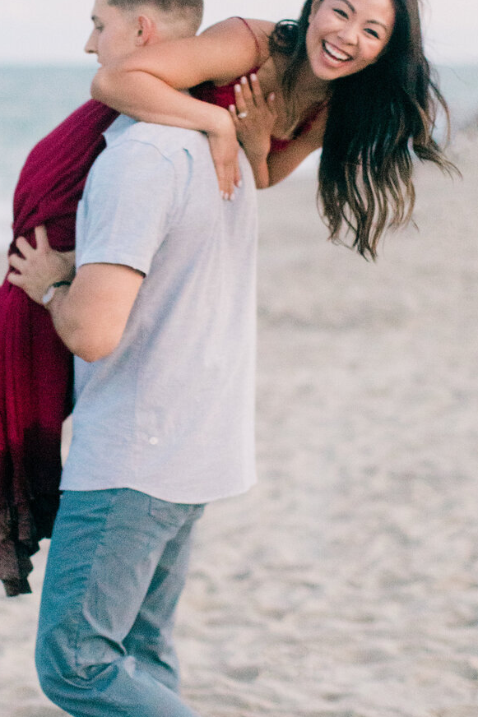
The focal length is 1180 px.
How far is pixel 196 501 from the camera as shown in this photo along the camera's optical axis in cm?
218

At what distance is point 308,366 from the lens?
8.23 meters

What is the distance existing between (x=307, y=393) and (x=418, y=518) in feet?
7.35

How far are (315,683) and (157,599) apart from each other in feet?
5.10

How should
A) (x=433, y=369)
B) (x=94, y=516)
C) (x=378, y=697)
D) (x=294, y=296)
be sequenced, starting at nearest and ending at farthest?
1. (x=94, y=516)
2. (x=378, y=697)
3. (x=433, y=369)
4. (x=294, y=296)

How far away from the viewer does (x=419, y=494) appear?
5.69 metres

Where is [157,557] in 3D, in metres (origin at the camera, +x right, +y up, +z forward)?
(-0.15, -0.37, 2.21)

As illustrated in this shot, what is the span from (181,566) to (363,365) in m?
5.86

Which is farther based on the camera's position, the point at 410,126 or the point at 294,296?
the point at 294,296

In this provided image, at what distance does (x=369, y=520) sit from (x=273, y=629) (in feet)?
3.97

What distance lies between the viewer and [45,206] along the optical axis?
2.21 metres

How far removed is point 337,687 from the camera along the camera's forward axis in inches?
151

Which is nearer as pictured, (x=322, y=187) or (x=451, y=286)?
(x=322, y=187)

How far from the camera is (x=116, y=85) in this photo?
6.85ft

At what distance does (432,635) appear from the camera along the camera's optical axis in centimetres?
421

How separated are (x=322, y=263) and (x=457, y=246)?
1740 mm

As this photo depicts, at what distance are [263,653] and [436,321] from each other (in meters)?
5.68

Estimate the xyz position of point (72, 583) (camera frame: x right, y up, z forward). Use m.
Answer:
(-0.30, -0.40, 2.13)

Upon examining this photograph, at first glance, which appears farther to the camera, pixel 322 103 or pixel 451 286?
pixel 451 286

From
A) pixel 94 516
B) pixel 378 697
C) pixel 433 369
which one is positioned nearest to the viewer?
pixel 94 516

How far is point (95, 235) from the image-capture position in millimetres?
1978

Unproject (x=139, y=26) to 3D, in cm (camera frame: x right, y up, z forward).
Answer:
(-18, 62, 217)

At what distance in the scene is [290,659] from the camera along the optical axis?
405 cm
